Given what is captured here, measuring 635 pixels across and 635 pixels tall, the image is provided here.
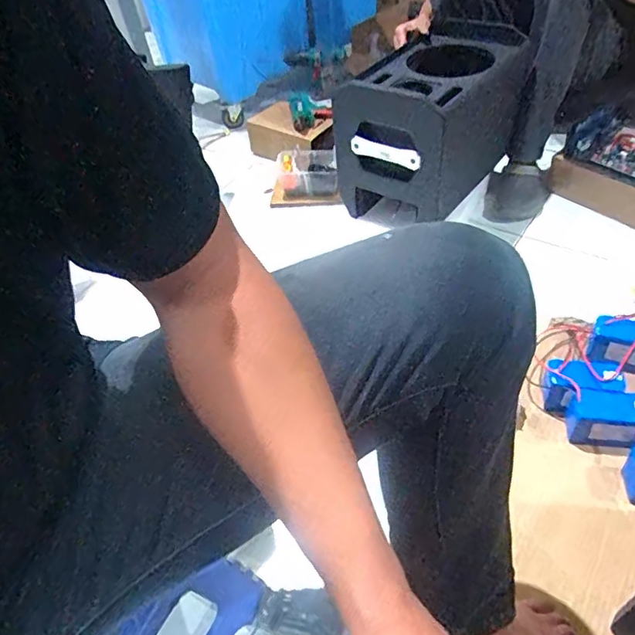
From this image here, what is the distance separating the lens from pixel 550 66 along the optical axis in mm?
1140

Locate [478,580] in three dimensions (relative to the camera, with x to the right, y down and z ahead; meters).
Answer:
(0.155, 0.254, 0.510)

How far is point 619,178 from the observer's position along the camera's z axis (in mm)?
1125

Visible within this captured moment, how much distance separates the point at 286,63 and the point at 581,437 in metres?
1.335

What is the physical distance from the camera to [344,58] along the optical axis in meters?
1.685

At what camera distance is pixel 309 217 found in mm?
1389

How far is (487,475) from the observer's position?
47.2 centimetres

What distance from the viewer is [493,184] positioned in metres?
1.397

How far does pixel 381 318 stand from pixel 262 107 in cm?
144.4

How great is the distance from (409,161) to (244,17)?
0.888 meters

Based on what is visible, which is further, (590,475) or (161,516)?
(590,475)

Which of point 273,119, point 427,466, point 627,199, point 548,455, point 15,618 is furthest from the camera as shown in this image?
point 273,119

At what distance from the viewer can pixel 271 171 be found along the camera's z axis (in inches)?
55.76

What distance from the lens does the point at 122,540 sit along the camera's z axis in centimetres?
38.3

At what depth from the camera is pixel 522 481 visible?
815 millimetres

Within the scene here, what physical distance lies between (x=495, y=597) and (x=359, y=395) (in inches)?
12.31

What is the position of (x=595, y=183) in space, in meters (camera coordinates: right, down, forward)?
(0.626, -0.302, 1.191)

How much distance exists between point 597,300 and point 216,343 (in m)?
1.020

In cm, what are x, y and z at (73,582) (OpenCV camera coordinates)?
(-17.0, 18.5, 36.9)

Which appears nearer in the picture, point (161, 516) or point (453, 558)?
point (161, 516)

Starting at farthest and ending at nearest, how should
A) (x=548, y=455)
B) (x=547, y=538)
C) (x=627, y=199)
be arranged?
1. (x=627, y=199)
2. (x=548, y=455)
3. (x=547, y=538)

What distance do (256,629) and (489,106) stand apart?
1182 millimetres

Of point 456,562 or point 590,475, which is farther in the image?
point 590,475
